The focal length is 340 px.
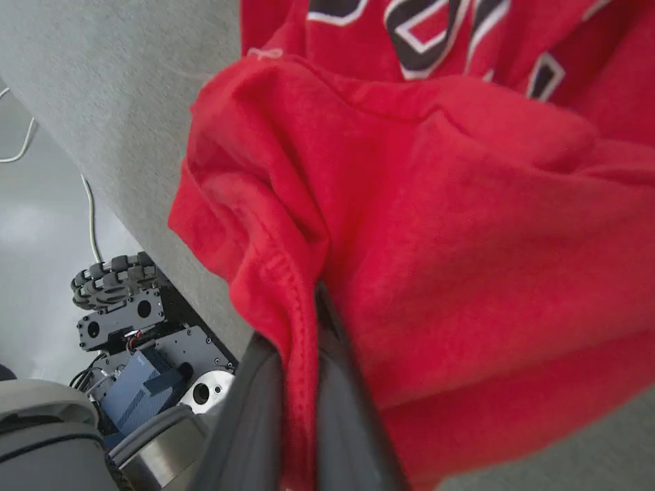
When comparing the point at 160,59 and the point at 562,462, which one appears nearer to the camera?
the point at 562,462

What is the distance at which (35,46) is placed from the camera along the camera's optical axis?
261mm

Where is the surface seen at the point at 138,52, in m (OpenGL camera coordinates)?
(-0.124, 0.128, -0.209)

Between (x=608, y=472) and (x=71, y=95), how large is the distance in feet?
1.251

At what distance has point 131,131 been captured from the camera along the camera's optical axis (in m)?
0.217

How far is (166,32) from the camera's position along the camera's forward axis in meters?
0.199

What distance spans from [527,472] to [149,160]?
0.840 ft

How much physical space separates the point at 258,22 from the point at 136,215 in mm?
135

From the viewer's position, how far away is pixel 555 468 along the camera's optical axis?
5.29 inches

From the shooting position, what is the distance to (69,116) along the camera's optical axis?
0.808 feet

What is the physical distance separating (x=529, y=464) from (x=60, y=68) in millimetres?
388

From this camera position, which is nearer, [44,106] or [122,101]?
[122,101]

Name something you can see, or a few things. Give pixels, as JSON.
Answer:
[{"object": "garment", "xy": [445, 224]}]

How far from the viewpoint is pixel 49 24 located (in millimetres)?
250

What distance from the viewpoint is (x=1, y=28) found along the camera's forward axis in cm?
28.8

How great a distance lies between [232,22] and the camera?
0.591 feet

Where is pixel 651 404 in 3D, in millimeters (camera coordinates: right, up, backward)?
(115, -57, -123)
